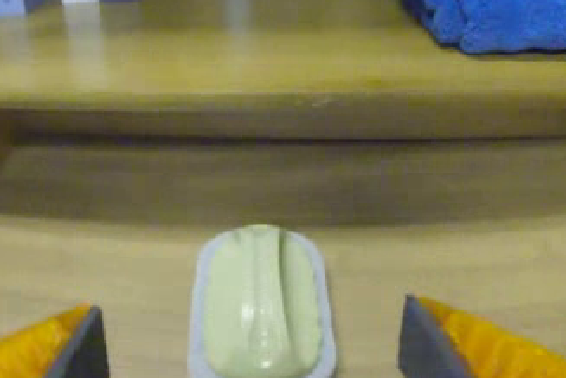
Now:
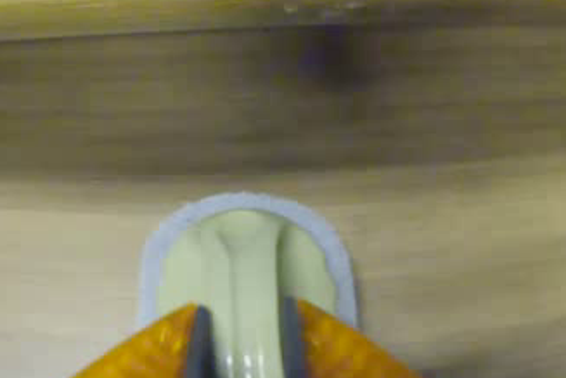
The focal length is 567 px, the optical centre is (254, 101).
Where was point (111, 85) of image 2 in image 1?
[184, 176]
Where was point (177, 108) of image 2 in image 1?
[227, 190]
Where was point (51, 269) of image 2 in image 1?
[137, 271]
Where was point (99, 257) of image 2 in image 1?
[171, 266]
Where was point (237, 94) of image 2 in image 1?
[267, 184]
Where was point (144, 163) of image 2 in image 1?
[204, 218]
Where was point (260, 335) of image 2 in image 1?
[271, 261]
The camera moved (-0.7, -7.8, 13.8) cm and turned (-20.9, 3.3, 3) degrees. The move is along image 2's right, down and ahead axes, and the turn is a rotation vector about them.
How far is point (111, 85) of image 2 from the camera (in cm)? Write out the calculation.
Same point in image 1: (184, 176)
Lens distortion: too large to triangulate
Estimated depth ≈ 27.6 cm
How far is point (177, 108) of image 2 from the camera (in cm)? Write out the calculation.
Same point in image 1: (227, 190)
Lens distortion: too large to triangulate
Estimated depth ≈ 26.4 cm
